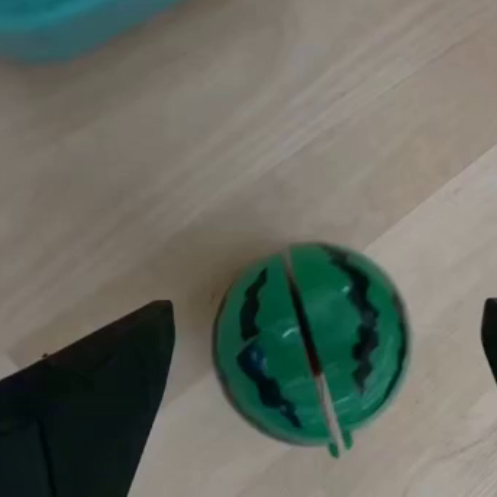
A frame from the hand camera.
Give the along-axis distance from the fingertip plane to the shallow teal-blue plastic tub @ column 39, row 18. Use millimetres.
Roughly 16 millimetres.

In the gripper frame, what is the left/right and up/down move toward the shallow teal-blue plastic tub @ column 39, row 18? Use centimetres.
6.3 centimetres left; 6.5 centimetres up.

